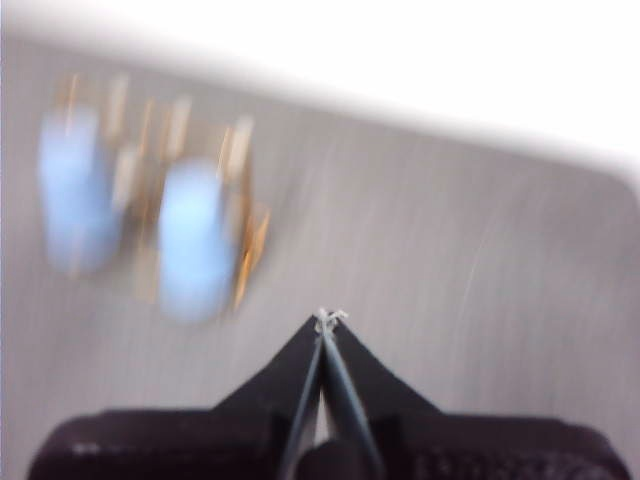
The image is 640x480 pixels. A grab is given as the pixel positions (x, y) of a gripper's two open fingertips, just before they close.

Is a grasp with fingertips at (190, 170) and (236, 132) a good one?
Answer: No

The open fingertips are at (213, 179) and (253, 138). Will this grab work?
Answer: Yes

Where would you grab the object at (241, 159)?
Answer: [[212, 152], [268, 168]]

